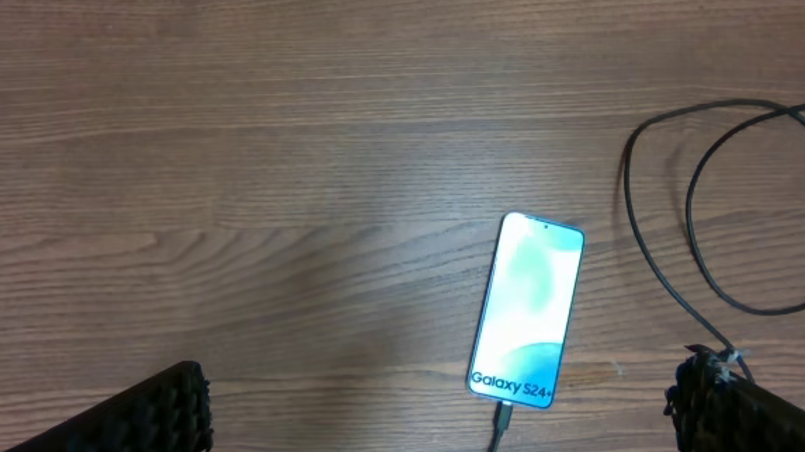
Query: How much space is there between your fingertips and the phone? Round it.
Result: 0.31 m
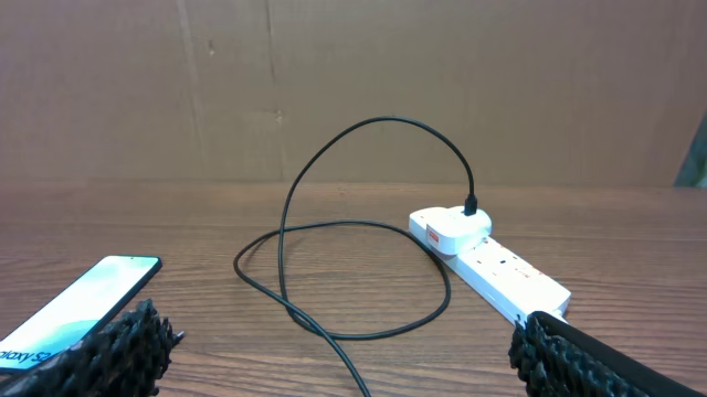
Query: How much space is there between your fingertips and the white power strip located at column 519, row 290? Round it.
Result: 0.29 m
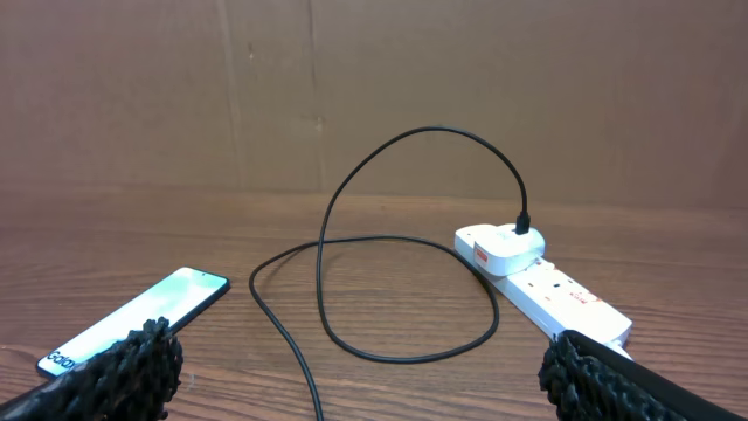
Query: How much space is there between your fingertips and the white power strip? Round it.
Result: 0.31 m
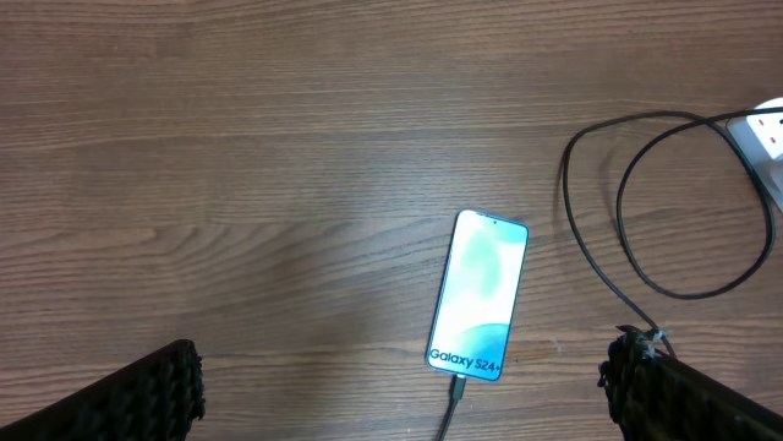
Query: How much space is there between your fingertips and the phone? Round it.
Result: 0.31 m
